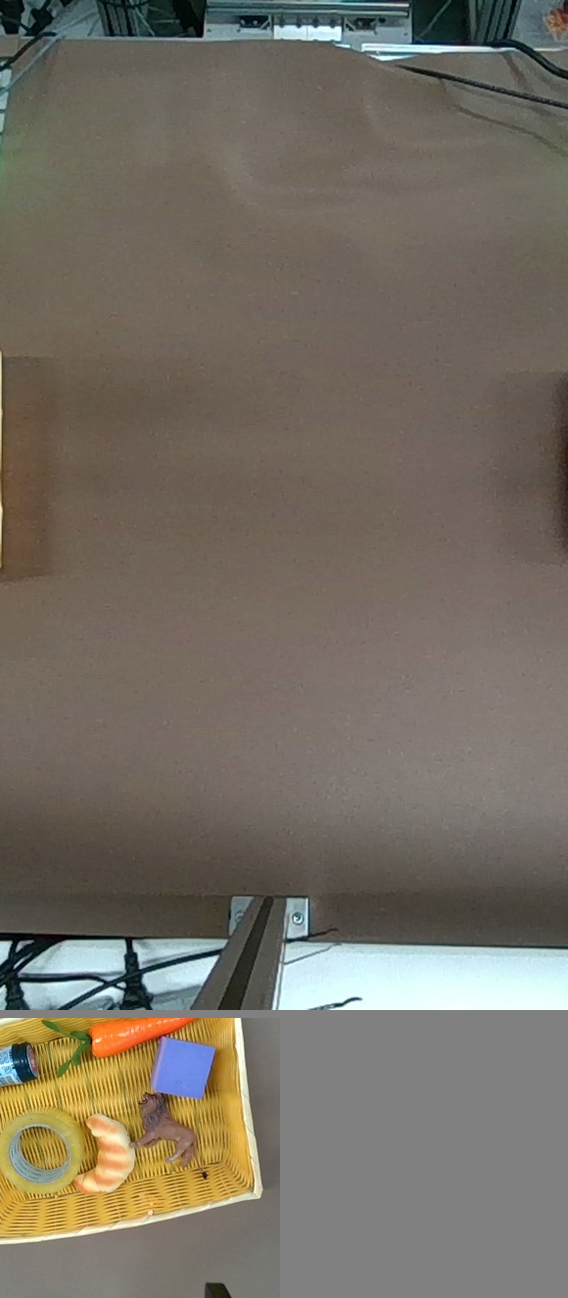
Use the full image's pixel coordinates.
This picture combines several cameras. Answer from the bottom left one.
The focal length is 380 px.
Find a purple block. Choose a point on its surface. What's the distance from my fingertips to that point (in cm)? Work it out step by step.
Where the fingertips would meet: pixel (96, 1291), depth ≈ 16.4 cm
Purple block: pixel (183, 1067), depth ≈ 44.3 cm
Ahead = object depth - fingertip depth = 44.3 - 16.4 = 27.9 cm
Right of the fingertips ≈ 8.3 cm
Down from the fingertips ≈ -16.1 cm
Total distance = √(ahead² + right² + down²) = √(27.9² + 8.3² + (-16.1)²) = 33.3 cm
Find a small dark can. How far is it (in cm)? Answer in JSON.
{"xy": [2, 1067], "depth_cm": 45.9}
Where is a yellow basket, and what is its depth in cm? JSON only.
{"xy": [237, 1113], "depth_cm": 46.4}
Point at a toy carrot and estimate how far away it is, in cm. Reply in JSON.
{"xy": [144, 1030], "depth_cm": 45.9}
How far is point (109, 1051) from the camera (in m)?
0.47
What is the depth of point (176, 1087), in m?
0.45
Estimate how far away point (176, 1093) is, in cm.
45.2
